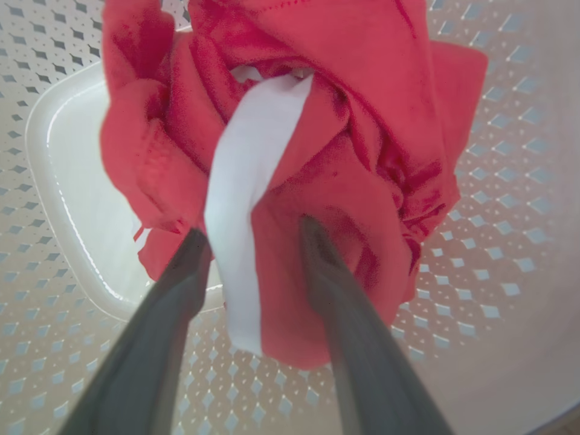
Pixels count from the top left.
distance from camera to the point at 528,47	5.0 inches.
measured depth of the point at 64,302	7.1 inches.
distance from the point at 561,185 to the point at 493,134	1.6 inches.
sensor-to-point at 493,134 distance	6.2 inches.
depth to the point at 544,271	5.5 inches.
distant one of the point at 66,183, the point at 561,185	The point at 66,183.
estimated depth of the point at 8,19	4.9 inches.
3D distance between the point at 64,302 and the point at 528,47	11.3 inches.
